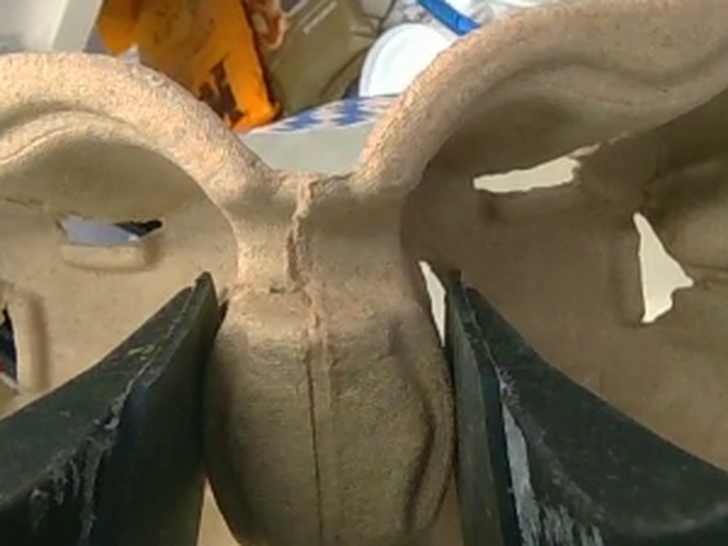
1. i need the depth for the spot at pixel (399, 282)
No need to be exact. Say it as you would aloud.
Thirteen centimetres
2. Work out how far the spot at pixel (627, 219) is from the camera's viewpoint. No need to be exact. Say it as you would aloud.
Eighteen centimetres
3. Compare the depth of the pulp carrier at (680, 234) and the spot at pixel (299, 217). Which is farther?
The pulp carrier at (680, 234)
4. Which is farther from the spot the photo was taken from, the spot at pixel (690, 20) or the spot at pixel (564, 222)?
The spot at pixel (564, 222)
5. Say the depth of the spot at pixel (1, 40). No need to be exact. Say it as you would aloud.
Fifty-eight centimetres
